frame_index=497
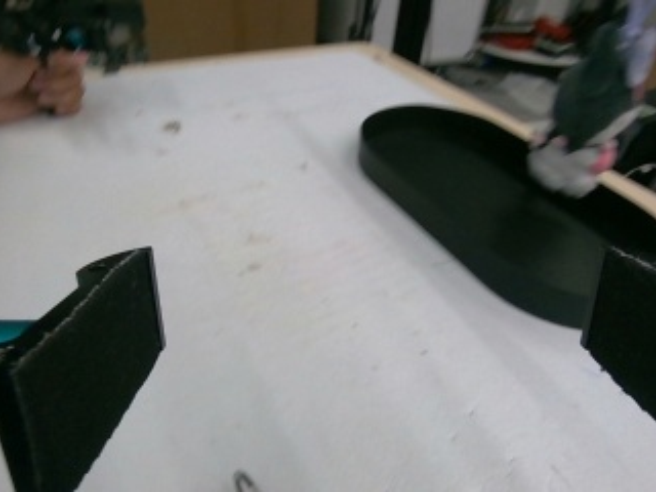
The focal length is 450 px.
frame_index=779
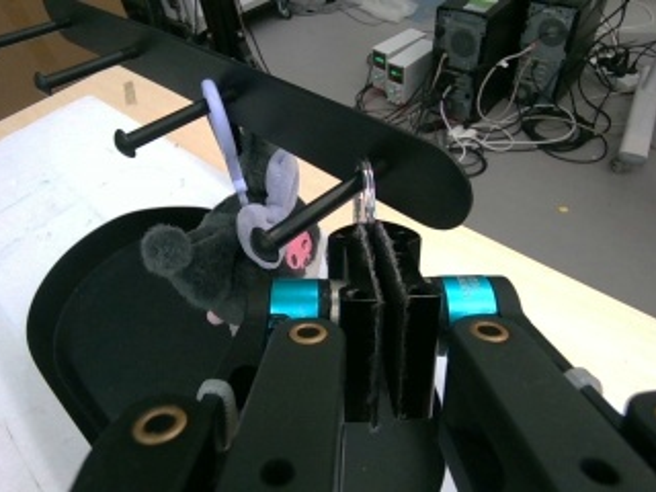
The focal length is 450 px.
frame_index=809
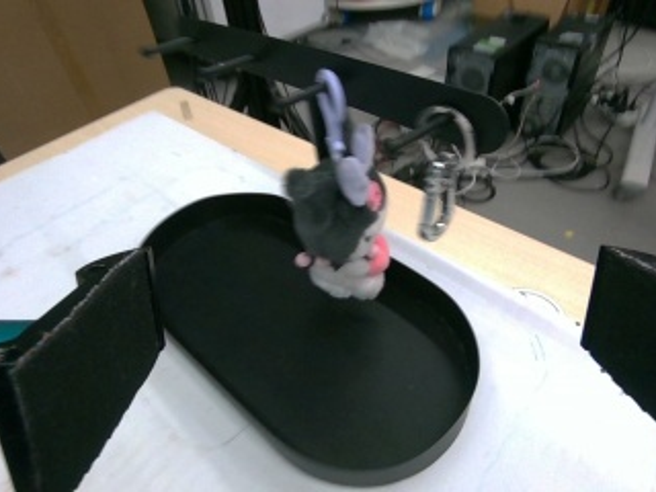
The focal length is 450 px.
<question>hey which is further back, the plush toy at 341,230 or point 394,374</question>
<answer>I think point 394,374.</answer>
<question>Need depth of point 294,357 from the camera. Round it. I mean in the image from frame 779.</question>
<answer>I'd say 6 cm.</answer>
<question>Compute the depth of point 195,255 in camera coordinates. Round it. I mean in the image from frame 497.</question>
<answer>Approximately 32 cm.</answer>
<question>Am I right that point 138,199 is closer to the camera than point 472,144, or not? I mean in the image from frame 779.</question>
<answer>yes</answer>
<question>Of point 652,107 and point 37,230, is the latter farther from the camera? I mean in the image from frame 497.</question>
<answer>no</answer>
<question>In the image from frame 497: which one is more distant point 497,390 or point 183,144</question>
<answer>Point 183,144 is more distant.</answer>
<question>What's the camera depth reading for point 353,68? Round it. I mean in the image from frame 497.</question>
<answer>Around 65 cm.</answer>
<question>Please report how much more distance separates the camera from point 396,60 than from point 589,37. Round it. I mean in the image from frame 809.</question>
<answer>Looks like 76 cm.</answer>
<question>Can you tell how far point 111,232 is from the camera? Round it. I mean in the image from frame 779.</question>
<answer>It's about 34 cm away.</answer>
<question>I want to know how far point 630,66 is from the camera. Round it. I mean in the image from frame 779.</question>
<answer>Roughly 159 cm.</answer>
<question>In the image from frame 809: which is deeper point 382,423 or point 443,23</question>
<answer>Point 443,23 lies farther out.</answer>
